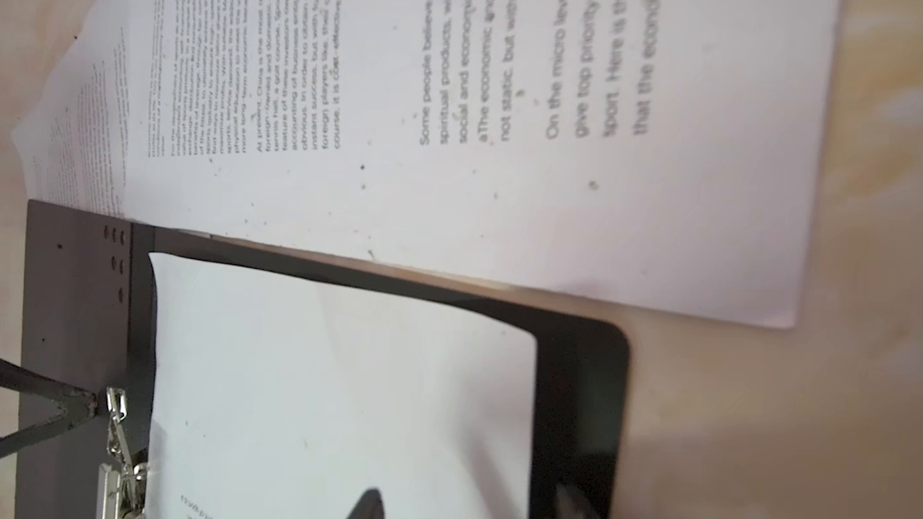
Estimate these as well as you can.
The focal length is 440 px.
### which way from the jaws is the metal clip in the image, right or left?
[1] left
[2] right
1

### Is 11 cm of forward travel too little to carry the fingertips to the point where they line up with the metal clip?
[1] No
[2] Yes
1

